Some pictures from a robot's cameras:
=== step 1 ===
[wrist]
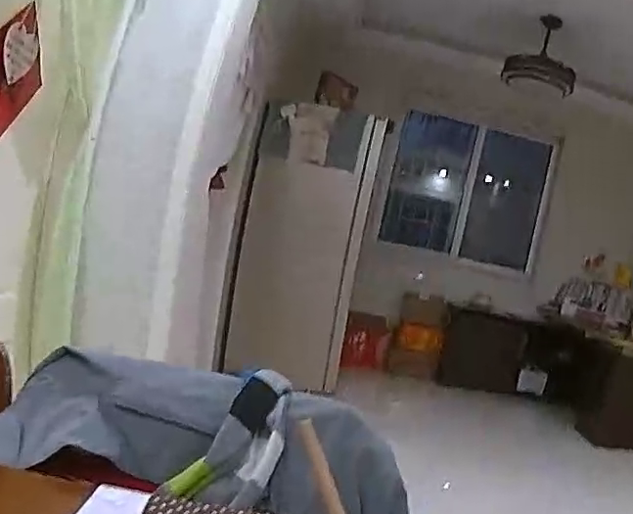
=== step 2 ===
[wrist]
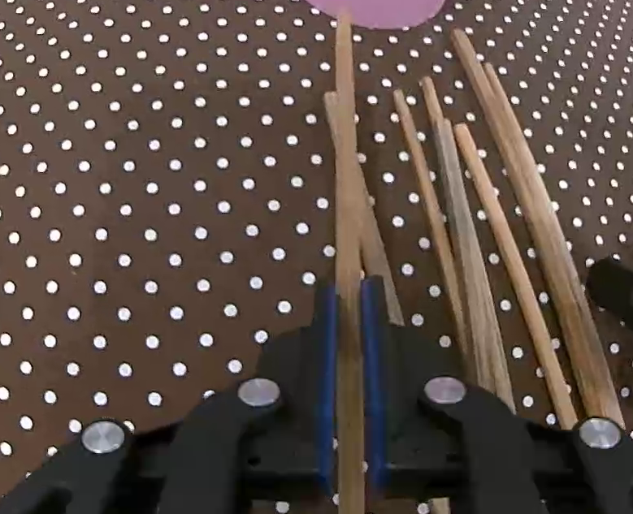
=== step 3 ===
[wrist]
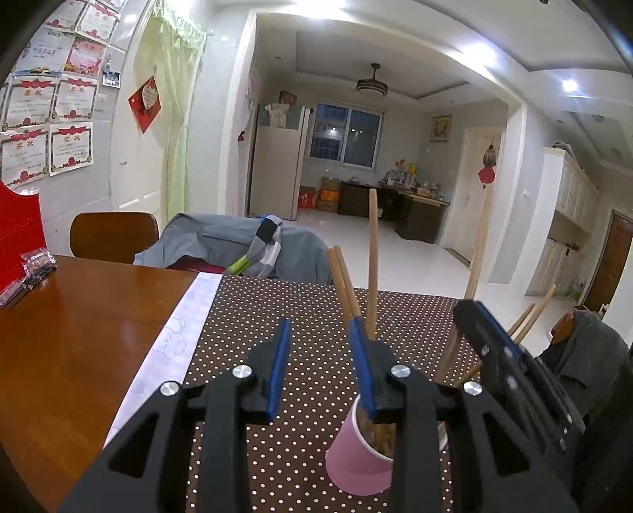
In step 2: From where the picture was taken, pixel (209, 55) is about 0.18 m away.
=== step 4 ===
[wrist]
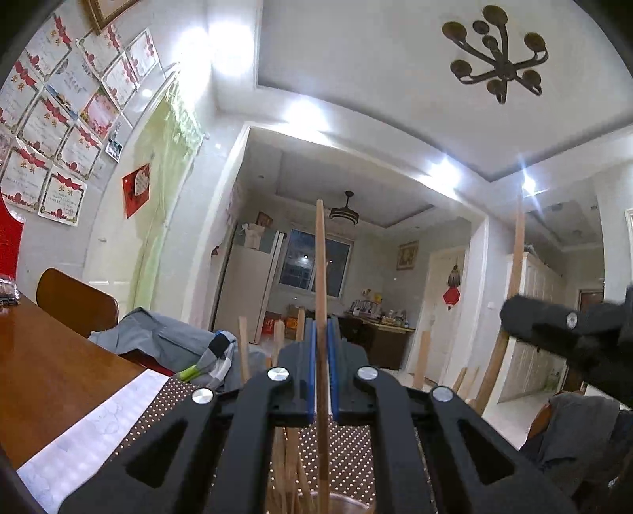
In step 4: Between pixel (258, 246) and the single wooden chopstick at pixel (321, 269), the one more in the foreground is the single wooden chopstick at pixel (321, 269).
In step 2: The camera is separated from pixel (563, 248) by 0.16 m.
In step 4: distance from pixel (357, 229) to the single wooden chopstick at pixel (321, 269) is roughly 4.94 m
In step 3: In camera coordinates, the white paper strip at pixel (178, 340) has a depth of 0.30 m.
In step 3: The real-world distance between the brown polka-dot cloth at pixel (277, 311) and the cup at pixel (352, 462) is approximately 0.30 m.
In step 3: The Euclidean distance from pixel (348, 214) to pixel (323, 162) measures 1.11 m.
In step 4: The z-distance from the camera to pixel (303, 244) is 4.77 m.
